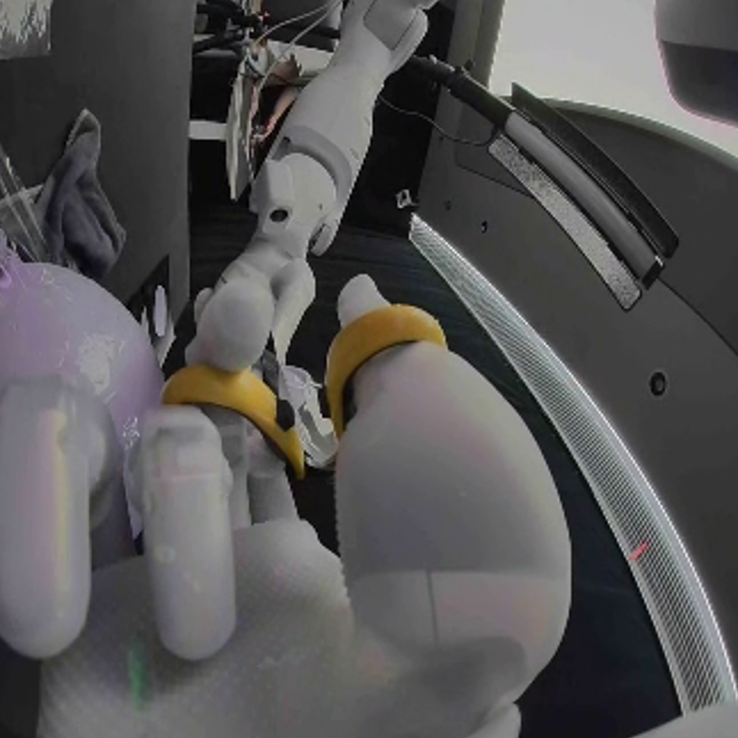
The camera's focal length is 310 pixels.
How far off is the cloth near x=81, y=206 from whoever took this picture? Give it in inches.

7.5

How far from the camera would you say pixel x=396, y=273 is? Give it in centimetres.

234.0

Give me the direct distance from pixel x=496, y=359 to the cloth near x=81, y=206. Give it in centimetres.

195.3

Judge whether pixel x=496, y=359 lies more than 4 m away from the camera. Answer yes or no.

no

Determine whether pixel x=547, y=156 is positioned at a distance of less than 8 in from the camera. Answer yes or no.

no

